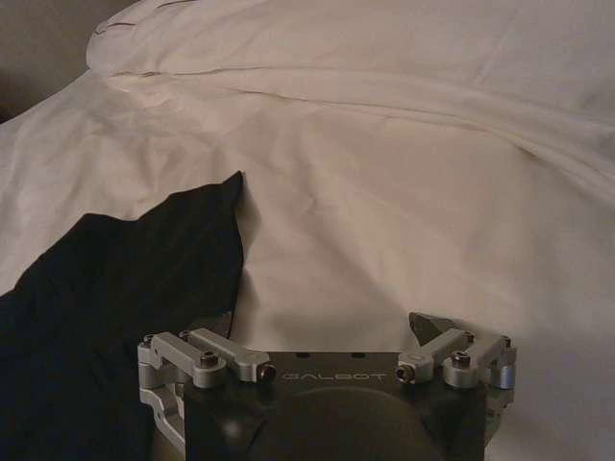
- What is the true 3D distance from the point at <124, 424> to the black cloth seen at <126, 289>?
1) 0.161 meters
2) 0.109 meters
- 2
- Which is nearer to the camera, would you say: the point at <367, 241> or the black cloth seen at <126, 289>?
1) the point at <367, 241>
2) the black cloth seen at <126, 289>
- 1
- Say the depth of the point at <323, 129>.
1) 0.338 meters
2) 0.158 meters
- 1
- What is the depth value of the point at <124, 424>?
1) 0.338 meters
2) 0.139 meters
3) 0.528 meters
4) 0.217 meters
- 4
- Which is closest to the camera between the point at <236, 393> and the point at <181, 276>?
1) the point at <236, 393>
2) the point at <181, 276>
- 1
